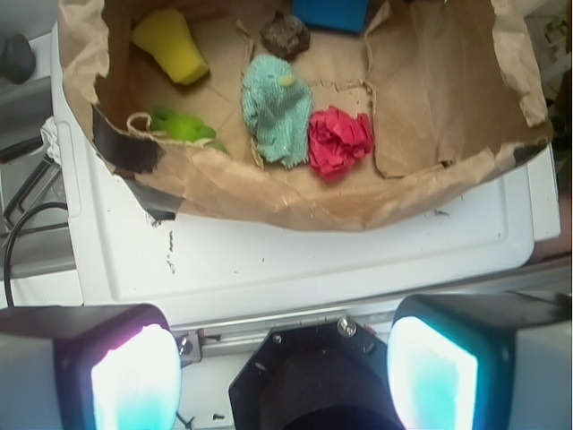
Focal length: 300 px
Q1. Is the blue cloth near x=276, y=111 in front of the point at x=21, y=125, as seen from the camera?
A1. yes

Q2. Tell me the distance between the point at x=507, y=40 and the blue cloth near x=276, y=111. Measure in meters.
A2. around 0.145m

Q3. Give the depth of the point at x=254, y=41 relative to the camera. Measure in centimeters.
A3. around 24.9cm

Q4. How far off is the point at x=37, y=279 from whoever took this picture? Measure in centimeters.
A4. around 29.6cm

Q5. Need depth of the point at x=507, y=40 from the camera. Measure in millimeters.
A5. around 141mm

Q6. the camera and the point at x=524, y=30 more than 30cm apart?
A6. no

